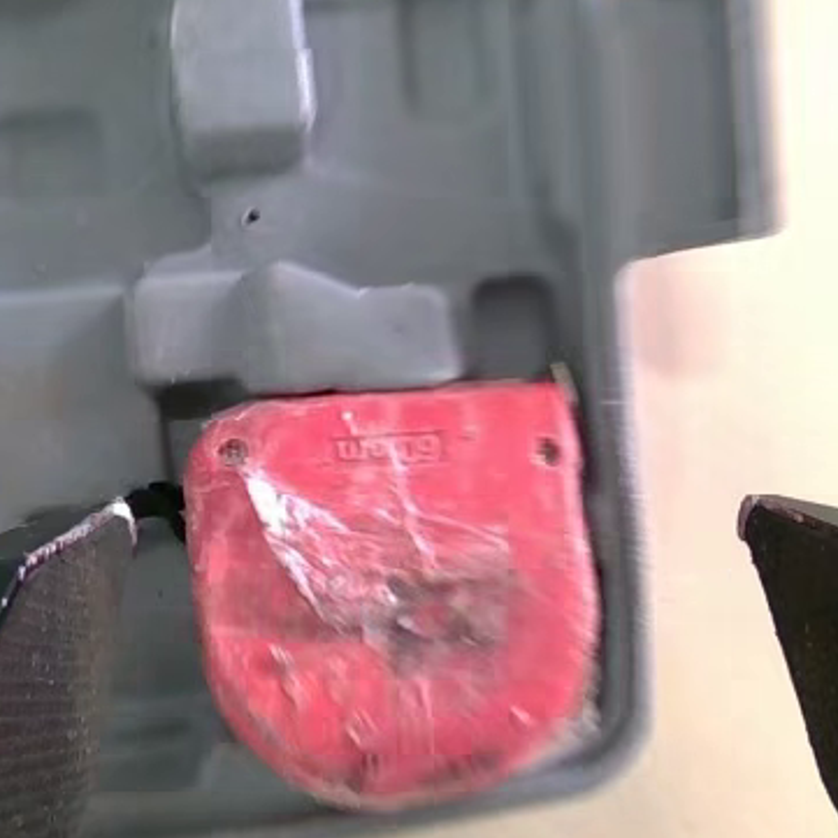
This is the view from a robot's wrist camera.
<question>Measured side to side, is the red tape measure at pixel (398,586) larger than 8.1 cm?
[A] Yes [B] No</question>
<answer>[B] No</answer>
